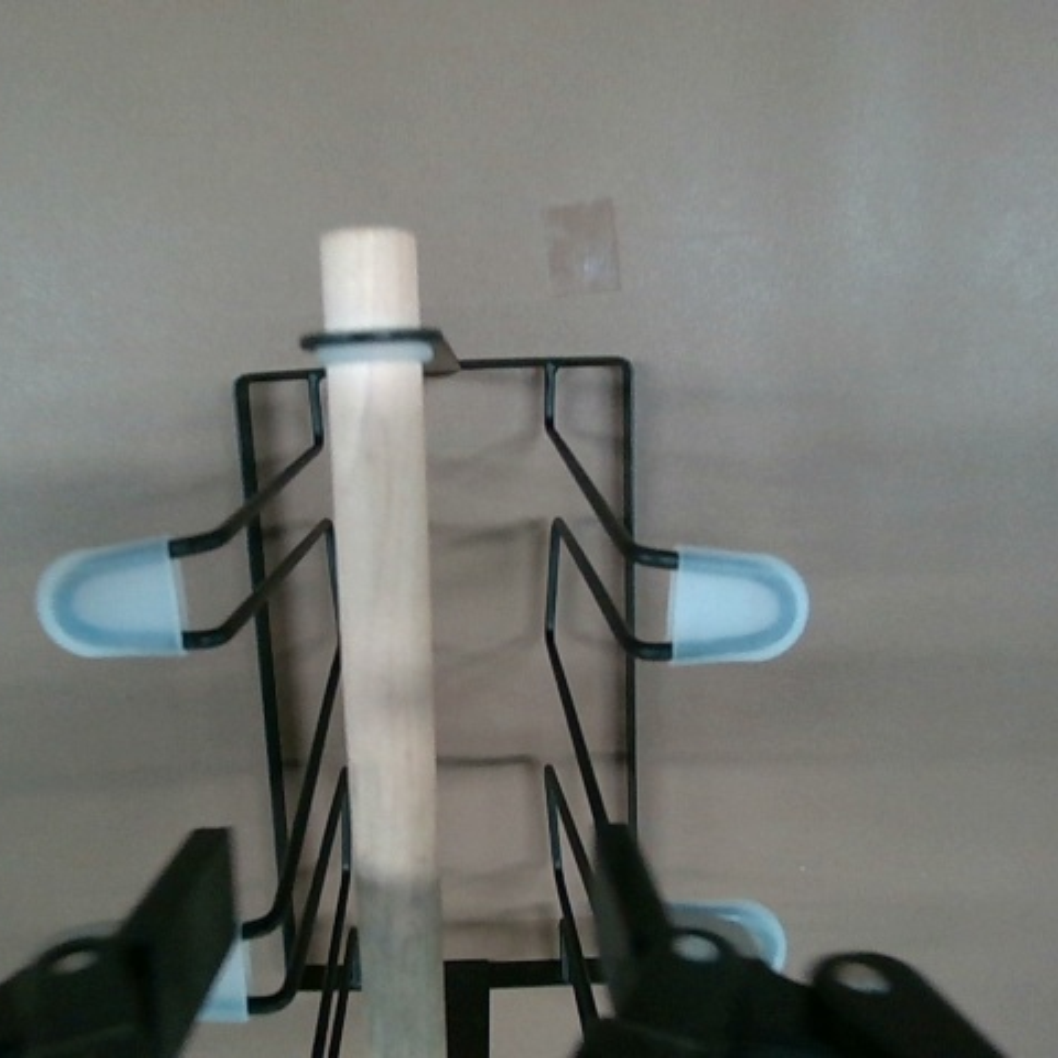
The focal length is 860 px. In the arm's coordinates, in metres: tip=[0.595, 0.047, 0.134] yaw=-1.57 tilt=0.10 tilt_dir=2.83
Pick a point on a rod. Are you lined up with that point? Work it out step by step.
Rod: pixel (406, 929)
Spot straight below the gripper: (413, 861)
Offset right in the picture ~ 0.002 m
Offset up in the picture ~ 0.007 m (measured parallel to the ground, though from here the point appears below the landing spot)
Picture right, in the arm's axes = (cos(yaw), sin(yaw)) = (cos(-1.57), sin(-1.57)) = (0.001, -1.000)
Picture up, in the arm's axes = (-sin(yaw), cos(yaw)) = (1.000, 0.001)
Move = offset right * picture right + offset up * picture up = 0.002 * (0.001, -1.000) + 0.007 * (1.000, 0.001) = (0.007, -0.002) m
Target = tip + move = (0.595, 0.047) + (0.007, -0.002) = (0.602, 0.045) m
Length of the move = sqrt(0.007**2 + (-0.002)**2) = 0.007 m
Lined up (within 0.02 m)? 0.007 < 0.02, so yes
